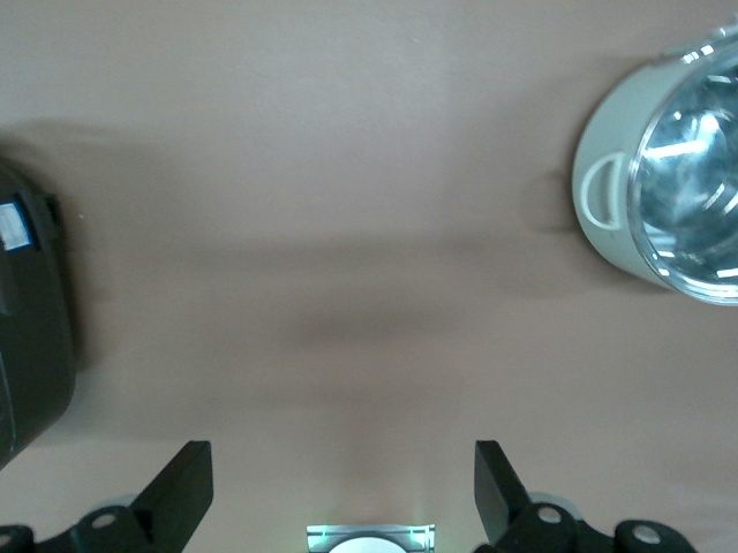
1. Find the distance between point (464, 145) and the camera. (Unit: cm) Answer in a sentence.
The distance from the camera to point (464, 145) is 51.1 centimetres.
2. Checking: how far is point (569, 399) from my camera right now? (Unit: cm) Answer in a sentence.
Looking through the camera, point (569, 399) is about 60.4 centimetres away.
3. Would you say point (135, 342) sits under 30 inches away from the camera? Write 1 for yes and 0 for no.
1
